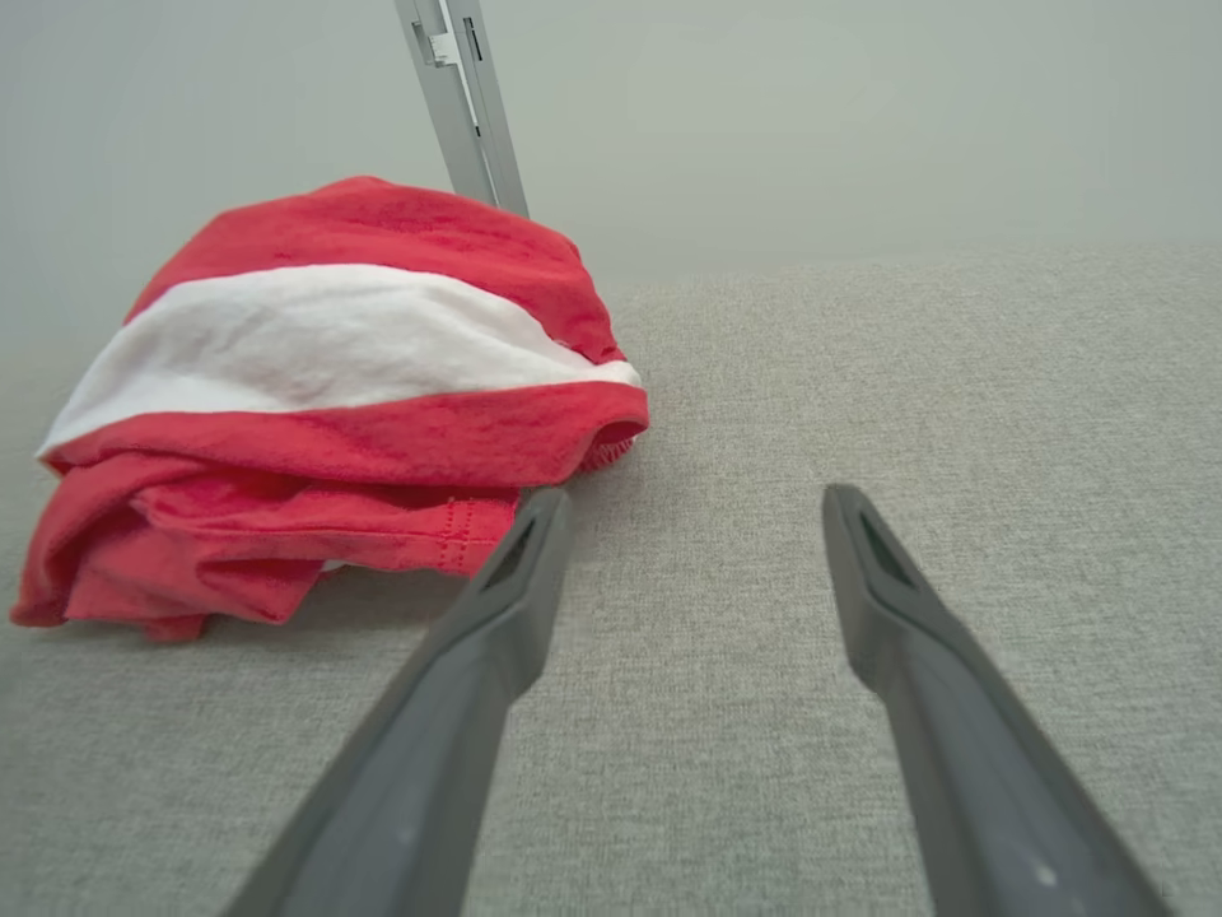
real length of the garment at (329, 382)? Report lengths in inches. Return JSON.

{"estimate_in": 7.0}

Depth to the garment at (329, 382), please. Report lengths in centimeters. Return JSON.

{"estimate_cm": 16.4}

